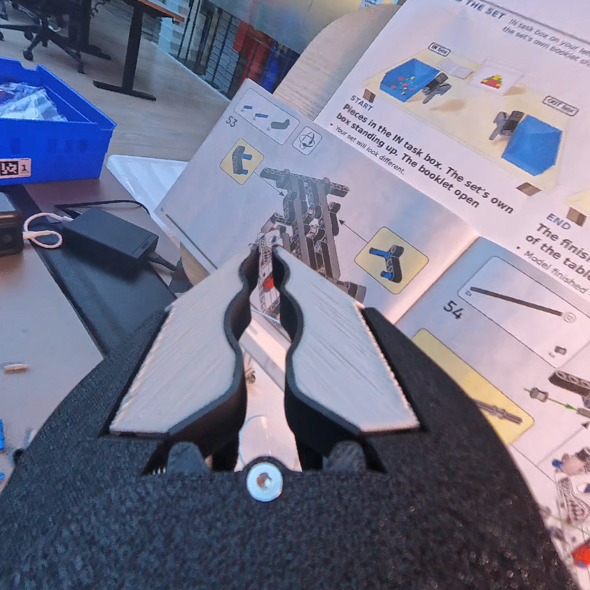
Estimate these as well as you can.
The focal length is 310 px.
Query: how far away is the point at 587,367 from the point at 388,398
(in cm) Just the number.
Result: 14.4
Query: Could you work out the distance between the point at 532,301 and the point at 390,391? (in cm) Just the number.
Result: 13.3
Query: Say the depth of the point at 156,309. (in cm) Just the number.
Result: 38.4
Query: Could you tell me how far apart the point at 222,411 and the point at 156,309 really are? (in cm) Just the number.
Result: 35.5
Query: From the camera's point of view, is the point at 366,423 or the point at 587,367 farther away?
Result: point at 587,367
